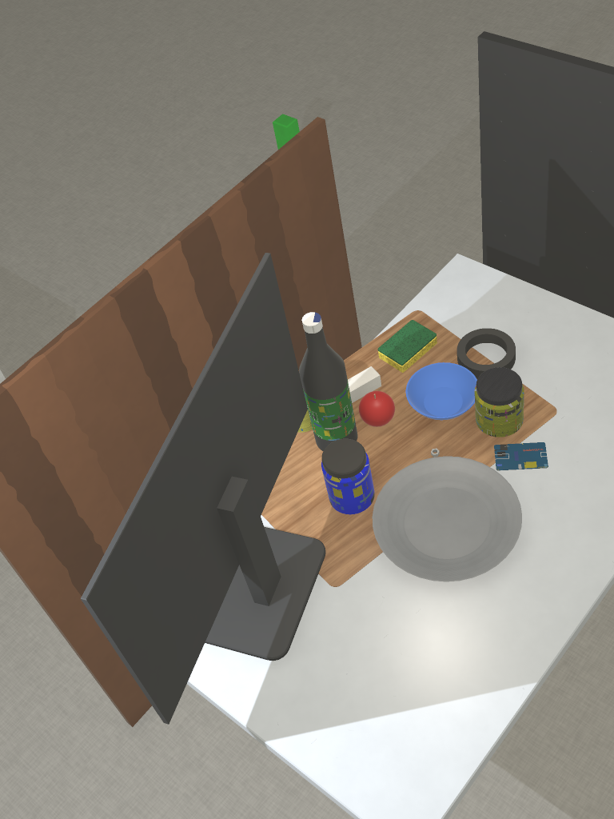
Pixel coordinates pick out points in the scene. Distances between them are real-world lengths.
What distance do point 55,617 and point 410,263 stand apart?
185.3 centimetres

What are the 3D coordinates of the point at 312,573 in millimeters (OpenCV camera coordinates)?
(10, 263, 1595)

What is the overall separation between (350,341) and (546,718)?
101.9 cm

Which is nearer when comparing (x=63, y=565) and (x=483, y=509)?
(x=483, y=509)

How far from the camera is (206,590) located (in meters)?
1.393

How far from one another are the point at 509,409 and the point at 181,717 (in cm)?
130.7

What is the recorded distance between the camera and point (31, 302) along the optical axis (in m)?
3.578

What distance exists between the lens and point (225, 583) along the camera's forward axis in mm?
1452

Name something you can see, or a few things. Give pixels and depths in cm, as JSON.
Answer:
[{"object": "sponge", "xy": [407, 345], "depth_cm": 185.3}]

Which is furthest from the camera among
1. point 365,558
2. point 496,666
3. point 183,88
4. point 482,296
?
point 183,88

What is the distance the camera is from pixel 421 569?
5.131 feet

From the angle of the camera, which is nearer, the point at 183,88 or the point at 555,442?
the point at 555,442

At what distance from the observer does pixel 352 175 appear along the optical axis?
375.9cm

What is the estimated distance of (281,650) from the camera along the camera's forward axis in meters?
1.519

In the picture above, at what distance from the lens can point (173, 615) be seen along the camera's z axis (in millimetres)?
1304

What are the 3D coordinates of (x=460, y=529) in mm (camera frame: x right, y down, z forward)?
(248, 193, 1613)

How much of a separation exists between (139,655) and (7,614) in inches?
65.93

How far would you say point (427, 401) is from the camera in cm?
179.0
